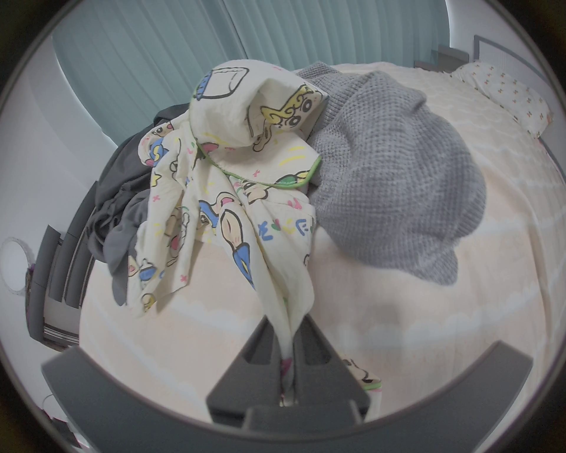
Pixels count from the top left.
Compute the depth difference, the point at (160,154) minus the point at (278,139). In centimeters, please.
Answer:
Approx. 4.2cm.
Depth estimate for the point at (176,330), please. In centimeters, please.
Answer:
Approx. 10.5cm.
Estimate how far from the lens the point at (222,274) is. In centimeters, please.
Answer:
Approx. 12.2cm.
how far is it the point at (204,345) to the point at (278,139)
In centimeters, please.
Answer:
Approx. 16.8cm.
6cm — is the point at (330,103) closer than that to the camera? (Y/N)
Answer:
N.
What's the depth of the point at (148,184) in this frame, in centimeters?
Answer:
Approx. 18.2cm.
